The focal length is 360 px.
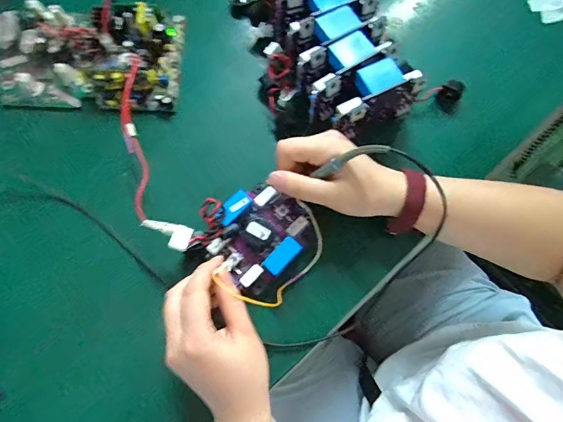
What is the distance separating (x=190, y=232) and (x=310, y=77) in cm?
19.9

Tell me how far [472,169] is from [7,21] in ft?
2.508

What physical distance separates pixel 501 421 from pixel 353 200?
0.196 m

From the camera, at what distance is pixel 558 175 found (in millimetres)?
630

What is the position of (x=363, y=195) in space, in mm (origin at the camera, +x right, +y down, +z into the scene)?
(73, -14, 320)

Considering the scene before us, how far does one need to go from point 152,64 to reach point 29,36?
0.418ft

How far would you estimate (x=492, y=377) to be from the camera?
0.280 meters

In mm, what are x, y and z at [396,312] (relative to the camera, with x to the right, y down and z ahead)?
(180, 157, 564)

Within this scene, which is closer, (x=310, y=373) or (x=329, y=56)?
(x=329, y=56)

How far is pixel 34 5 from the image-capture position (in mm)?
408

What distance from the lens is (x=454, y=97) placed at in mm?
398

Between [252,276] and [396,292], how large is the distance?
1.022 feet

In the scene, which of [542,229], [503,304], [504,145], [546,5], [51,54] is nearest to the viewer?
[542,229]

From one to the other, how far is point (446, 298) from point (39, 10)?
654 millimetres

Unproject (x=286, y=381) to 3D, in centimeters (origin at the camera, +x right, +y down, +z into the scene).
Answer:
(0.7, 22.0, 47.2)

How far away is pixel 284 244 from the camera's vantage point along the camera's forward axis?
0.338m

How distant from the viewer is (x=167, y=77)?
0.403 m

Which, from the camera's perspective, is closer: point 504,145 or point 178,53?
point 178,53

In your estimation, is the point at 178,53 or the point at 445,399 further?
the point at 178,53

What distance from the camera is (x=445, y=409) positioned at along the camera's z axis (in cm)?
29.5

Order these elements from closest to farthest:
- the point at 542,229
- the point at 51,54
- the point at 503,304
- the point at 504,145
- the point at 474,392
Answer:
the point at 474,392
the point at 542,229
the point at 51,54
the point at 503,304
the point at 504,145

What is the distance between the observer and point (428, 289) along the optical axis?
1.841 ft

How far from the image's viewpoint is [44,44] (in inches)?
15.32
